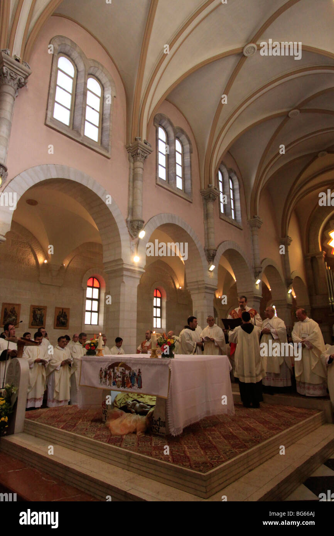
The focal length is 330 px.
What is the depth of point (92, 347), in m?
5.727
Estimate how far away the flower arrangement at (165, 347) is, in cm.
466.0
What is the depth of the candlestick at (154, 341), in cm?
489.8
